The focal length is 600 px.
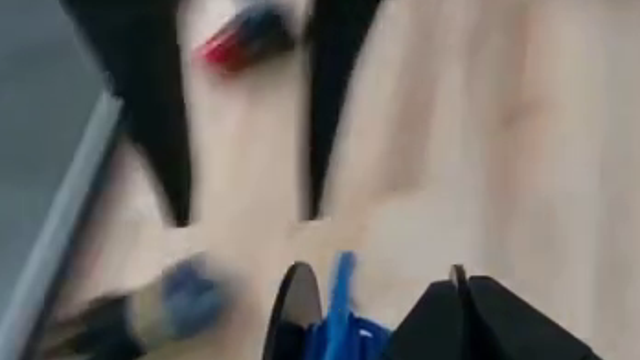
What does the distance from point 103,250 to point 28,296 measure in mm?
74

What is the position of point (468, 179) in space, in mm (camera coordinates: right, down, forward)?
(142, -1, 559)

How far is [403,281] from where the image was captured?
0.523 meters

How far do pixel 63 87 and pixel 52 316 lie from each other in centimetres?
140.8

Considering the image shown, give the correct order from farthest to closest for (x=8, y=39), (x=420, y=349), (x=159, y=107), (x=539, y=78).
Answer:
(x=8, y=39) > (x=539, y=78) > (x=159, y=107) > (x=420, y=349)

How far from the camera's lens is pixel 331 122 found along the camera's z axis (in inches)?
5.73

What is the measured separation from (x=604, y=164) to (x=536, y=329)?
1.699ft

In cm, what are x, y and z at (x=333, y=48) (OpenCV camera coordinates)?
(0.4, -3.1, 14.1)

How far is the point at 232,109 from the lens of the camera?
0.659m

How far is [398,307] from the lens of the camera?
0.512 meters

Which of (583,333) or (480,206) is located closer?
(583,333)

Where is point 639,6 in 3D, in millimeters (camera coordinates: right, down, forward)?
(349, -191, 617)

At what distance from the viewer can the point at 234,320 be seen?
1.771 ft

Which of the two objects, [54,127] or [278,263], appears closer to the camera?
[278,263]

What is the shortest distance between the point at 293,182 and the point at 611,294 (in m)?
0.313

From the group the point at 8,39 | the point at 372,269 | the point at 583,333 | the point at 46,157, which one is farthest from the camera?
the point at 8,39

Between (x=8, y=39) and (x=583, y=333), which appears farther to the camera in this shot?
(x=8, y=39)

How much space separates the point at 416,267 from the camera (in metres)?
0.527

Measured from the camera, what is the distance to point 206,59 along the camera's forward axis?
665mm

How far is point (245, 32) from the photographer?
646mm

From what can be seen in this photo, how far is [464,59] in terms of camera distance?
630 millimetres

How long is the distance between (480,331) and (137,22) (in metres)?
0.103

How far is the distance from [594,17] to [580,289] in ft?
1.033
